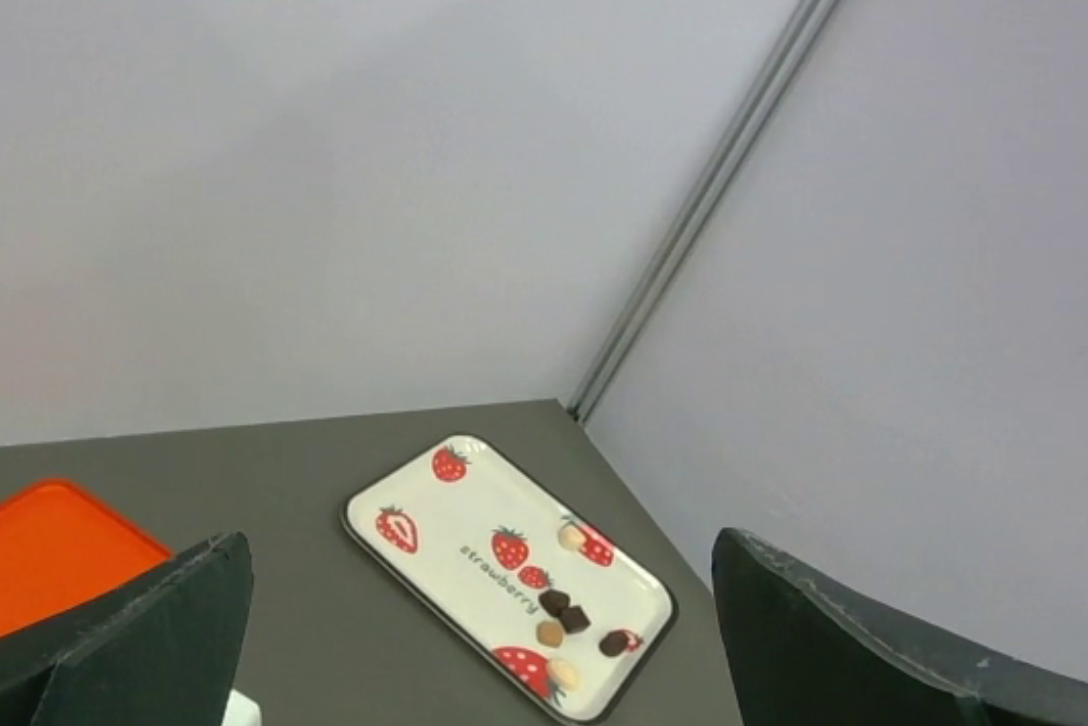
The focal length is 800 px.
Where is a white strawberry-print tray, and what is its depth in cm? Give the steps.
Position in the image: (526, 579)
Edges: (388, 474), (634, 671)
Apparent size = sqrt((634 - 388)**2 + (671 - 474)**2) = 315 px
Real size ~ 35.2 cm
Depth = focal length * real size / apparent size = 800 * 35.2 / 315 = 89.4 cm
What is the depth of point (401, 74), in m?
0.71
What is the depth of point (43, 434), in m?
0.79
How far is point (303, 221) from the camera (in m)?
0.77
